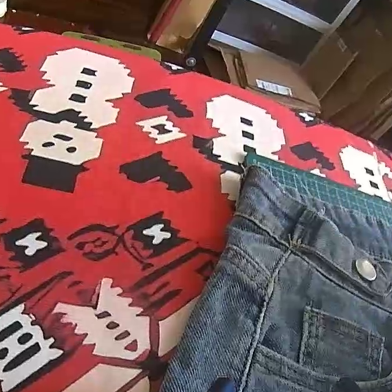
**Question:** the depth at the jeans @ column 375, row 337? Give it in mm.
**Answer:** Looks like 226 millimetres.

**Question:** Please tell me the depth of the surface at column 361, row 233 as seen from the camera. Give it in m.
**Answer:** The camera is 0.293 metres from the surface at column 361, row 233.

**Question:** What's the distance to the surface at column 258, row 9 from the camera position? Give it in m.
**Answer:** Estimated at 1.476 metres.

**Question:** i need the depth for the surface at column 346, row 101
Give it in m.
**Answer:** Roughly 1.456 metres.

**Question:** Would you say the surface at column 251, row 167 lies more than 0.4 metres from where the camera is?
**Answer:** No.

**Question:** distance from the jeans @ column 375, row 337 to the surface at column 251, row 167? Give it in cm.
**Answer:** I get 13.2 centimetres.

